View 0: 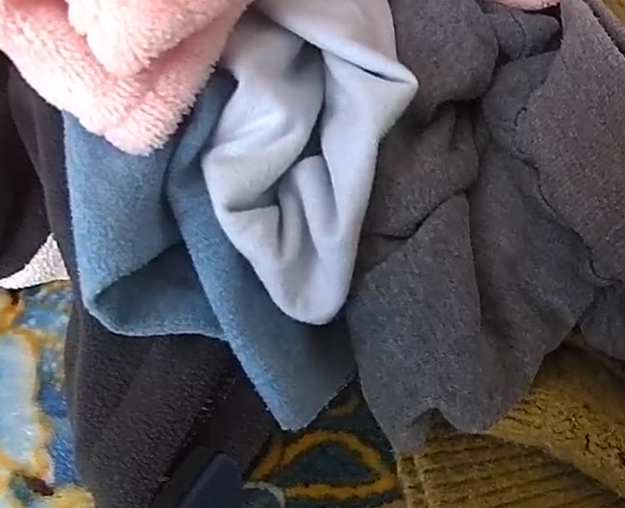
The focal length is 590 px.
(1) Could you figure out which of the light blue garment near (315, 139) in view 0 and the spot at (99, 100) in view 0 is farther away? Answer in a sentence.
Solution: Of the light blue garment near (315, 139) in view 0 and the spot at (99, 100) in view 0, the one sitting further away is the light blue garment near (315, 139) in view 0.
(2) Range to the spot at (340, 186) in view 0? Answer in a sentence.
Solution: Seen from the camera, the spot at (340, 186) in view 0 lies at a depth of 5.6 in.
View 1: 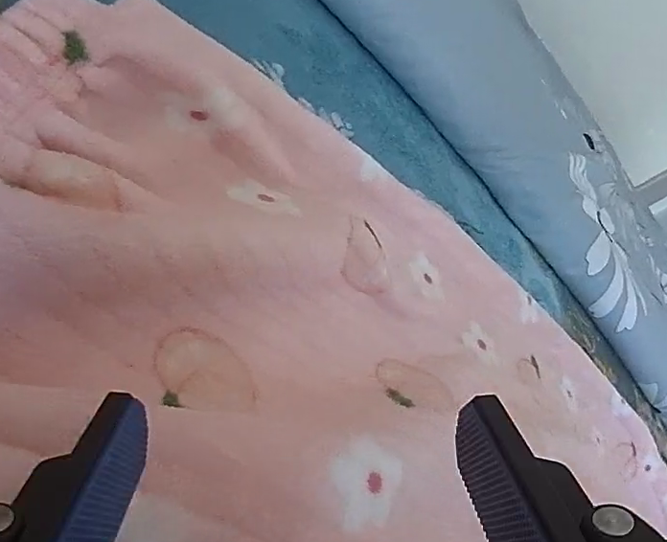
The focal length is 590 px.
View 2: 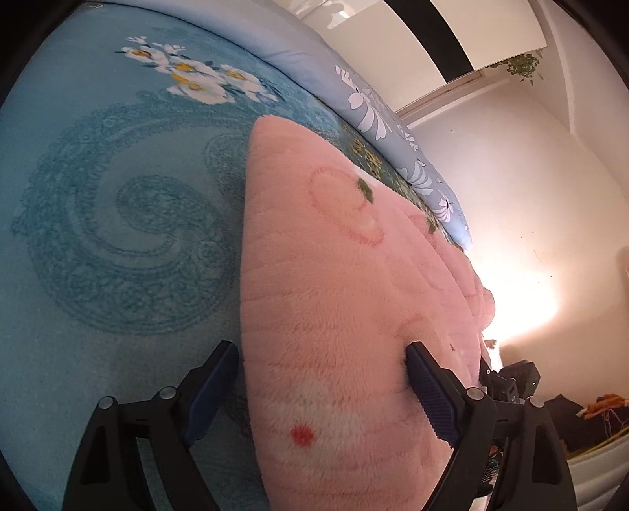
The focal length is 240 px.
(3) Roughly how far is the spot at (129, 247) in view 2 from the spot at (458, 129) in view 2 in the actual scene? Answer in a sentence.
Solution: The estimated distance from the spot at (458, 129) in view 2 to the spot at (129, 247) in view 2 is 149.1 in.
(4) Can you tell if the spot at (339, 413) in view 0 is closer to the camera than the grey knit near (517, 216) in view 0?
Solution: no
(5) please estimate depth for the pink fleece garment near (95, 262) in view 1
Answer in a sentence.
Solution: Measured from the camera, the pink fleece garment near (95, 262) in view 1 is 6.6 in away.
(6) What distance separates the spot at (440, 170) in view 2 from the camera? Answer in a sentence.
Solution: The picture puts the spot at (440, 170) in view 2 at a depth of 101.3 in.
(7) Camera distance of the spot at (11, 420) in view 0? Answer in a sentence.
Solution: The range from the camera to the spot at (11, 420) in view 0 is 8.2 in.
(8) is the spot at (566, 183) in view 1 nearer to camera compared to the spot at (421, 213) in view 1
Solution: no
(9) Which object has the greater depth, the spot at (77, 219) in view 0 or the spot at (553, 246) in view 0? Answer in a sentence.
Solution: Out of the spot at (77, 219) in view 0 and the spot at (553, 246) in view 0, the one further from the camera is the spot at (553, 246) in view 0.
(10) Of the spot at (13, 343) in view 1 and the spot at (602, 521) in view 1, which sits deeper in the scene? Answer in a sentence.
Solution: Of the two, the spot at (13, 343) in view 1 and the spot at (602, 521) in view 1, the farther is the spot at (13, 343) in view 1.
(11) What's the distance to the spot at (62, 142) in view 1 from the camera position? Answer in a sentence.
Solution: The spot at (62, 142) in view 1 is at a depth of 6.6 in.
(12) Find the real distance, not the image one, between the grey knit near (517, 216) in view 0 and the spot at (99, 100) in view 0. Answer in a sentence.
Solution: From the grey knit near (517, 216) in view 0 to the spot at (99, 100) in view 0 it is 4.5 in.
